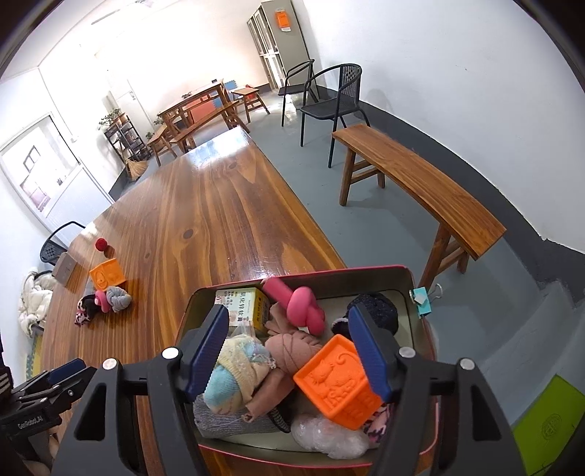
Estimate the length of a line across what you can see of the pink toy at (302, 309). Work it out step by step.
Actual size: about 7.2 cm
Edge pixels: (276, 277), (322, 332)
Apparent size = sqrt((322 - 276)^2 + (332 - 277)^2) = 72 px
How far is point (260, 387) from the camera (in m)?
0.15
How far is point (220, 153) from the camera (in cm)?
61.0
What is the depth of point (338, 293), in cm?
24.4
